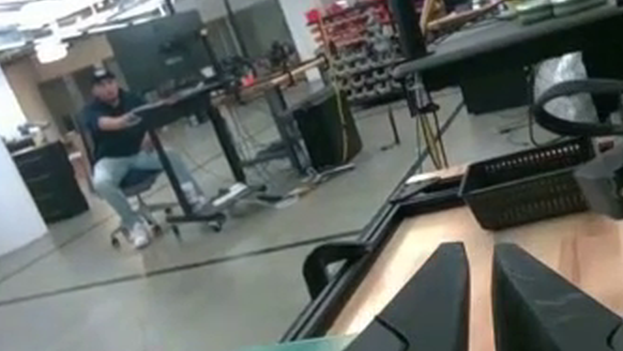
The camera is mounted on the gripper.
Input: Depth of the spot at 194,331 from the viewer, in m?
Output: About 2.871 m.
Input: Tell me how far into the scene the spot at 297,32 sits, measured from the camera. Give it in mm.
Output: About 5181 mm.
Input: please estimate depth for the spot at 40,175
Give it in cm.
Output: About 550.4 cm.
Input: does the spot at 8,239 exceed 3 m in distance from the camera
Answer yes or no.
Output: Yes.
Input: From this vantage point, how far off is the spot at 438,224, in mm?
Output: About 717 mm.
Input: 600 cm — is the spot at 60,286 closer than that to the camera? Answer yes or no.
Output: Yes.
